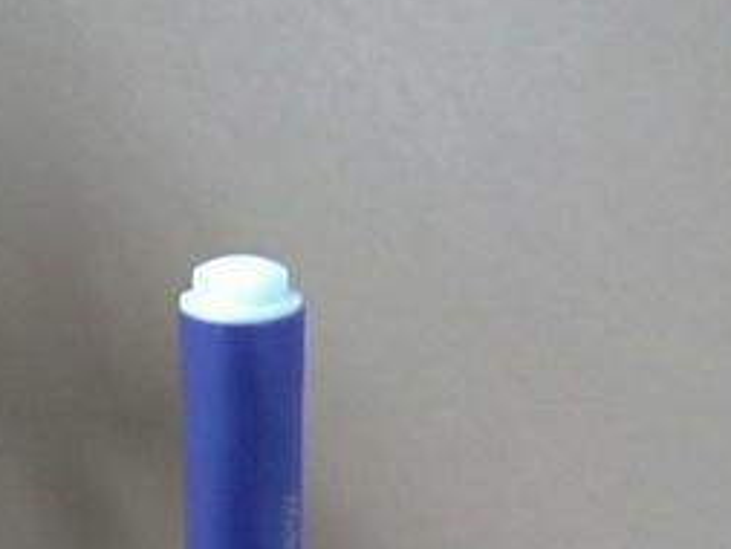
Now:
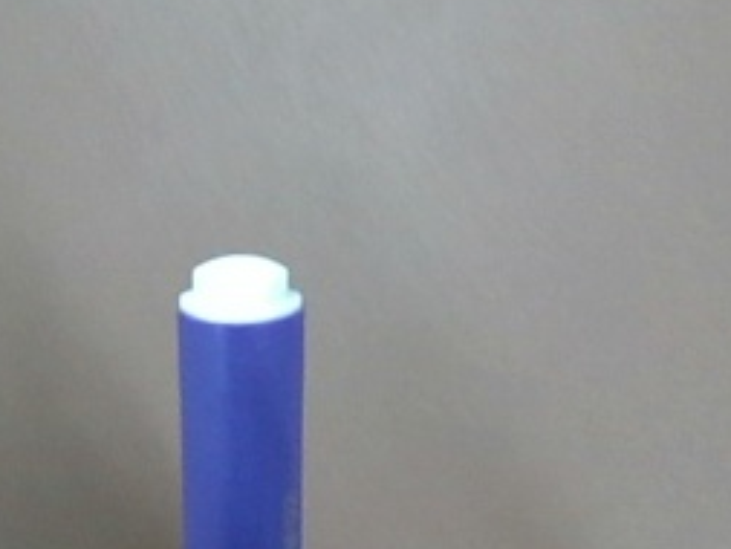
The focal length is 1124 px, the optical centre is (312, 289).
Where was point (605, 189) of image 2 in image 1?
out of view
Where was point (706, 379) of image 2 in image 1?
out of view
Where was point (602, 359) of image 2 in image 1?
out of view
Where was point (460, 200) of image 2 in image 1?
out of view
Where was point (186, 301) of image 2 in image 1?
moved
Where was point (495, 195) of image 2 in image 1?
out of view
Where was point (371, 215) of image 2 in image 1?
out of view
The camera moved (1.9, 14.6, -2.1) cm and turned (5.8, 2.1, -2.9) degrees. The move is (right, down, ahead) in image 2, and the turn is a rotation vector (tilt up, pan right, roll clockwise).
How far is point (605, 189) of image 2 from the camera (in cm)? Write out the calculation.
In image 1: out of view, so can't triangulate
Depth by eye ≈ 34.7 cm
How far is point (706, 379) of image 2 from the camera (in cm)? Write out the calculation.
In image 1: out of view, so can't triangulate
Depth by eye ≈ 35.6 cm
